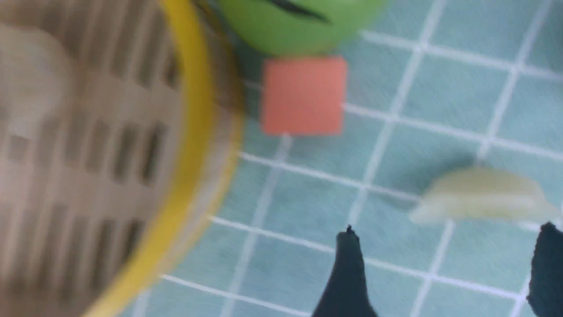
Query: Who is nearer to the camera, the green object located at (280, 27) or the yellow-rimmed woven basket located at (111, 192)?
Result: the green object
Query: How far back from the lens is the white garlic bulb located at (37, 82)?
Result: approximately 7.9 in
